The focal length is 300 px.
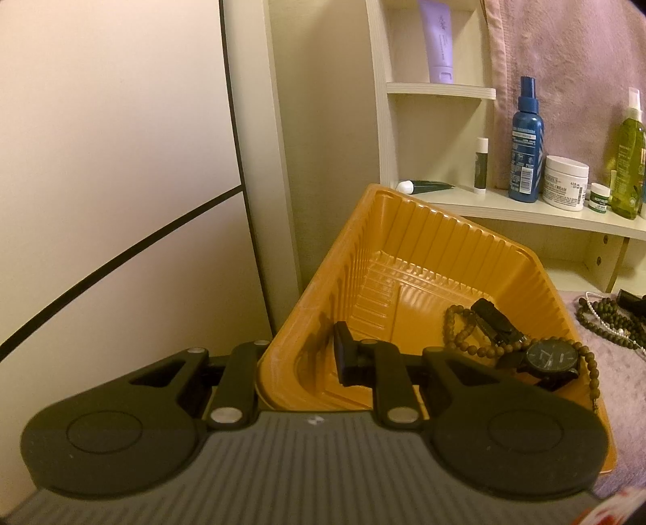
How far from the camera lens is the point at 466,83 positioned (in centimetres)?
30.9

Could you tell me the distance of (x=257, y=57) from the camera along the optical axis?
1.130 ft

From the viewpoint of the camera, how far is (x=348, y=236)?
0.635 feet

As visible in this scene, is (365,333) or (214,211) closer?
(365,333)

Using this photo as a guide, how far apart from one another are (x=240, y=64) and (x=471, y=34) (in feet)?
1.043

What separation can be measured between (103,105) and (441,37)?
35.8 centimetres

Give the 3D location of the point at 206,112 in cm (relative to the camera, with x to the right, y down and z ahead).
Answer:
(-14.1, -18.6, 34.0)

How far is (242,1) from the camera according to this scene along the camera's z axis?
303mm

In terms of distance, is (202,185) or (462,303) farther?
(202,185)

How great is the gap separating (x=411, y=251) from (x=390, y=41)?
0.263 metres

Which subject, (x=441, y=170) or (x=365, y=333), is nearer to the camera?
(x=365, y=333)

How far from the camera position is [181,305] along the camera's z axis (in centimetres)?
34.8

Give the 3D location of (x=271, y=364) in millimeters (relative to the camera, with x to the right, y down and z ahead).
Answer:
(-15, 36, 94)

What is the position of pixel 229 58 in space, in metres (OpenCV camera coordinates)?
(-0.123, -0.281, 0.349)

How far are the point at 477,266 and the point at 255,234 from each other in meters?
0.334

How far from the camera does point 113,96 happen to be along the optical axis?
0.214 metres

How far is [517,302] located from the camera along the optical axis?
10.54 inches

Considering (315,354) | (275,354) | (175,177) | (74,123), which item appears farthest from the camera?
(175,177)

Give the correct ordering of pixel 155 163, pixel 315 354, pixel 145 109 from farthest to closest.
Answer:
pixel 155 163 > pixel 145 109 > pixel 315 354

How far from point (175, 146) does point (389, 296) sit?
28.4 cm

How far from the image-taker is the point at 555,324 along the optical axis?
196 mm

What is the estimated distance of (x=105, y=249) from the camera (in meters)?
0.243

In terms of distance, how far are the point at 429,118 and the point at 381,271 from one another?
0.226 m
